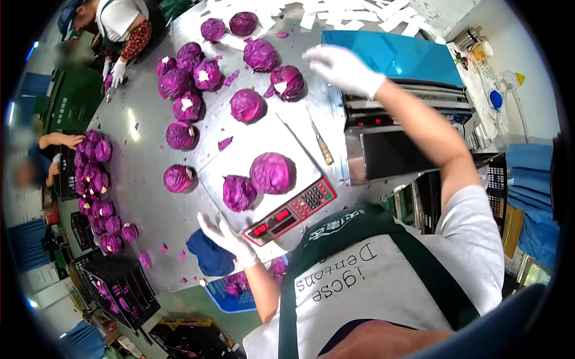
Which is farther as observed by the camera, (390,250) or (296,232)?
(296,232)

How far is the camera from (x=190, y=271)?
65.9 centimetres

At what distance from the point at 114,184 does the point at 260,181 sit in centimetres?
93.8

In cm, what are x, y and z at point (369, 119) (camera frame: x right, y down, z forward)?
(22.1, -15.7, 42.6)

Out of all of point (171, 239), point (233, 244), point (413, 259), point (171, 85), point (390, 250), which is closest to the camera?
point (413, 259)

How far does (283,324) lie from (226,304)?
1.080 metres

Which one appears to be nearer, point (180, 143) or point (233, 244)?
point (233, 244)

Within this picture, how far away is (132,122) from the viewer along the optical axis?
618 mm

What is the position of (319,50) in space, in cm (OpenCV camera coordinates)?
(6.4, -23.9, 27.4)

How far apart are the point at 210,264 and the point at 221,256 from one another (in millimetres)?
78

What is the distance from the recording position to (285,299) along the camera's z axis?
0.257m

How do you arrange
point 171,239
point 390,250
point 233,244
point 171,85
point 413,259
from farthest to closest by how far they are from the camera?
point 171,239 > point 171,85 > point 233,244 > point 390,250 > point 413,259

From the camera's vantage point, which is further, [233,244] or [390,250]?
[233,244]

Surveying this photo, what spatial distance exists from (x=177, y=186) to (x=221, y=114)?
295mm

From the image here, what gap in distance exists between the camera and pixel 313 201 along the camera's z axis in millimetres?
534

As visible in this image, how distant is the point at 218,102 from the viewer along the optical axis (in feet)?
1.942

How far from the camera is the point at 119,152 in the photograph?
2.120ft

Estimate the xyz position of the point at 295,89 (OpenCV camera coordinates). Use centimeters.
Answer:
(3.2, -26.3, 48.9)

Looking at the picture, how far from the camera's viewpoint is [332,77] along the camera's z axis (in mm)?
268

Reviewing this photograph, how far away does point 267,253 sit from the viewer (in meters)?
0.616

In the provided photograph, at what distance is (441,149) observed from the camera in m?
0.226

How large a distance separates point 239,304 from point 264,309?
0.832 meters

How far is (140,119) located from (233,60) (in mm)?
500
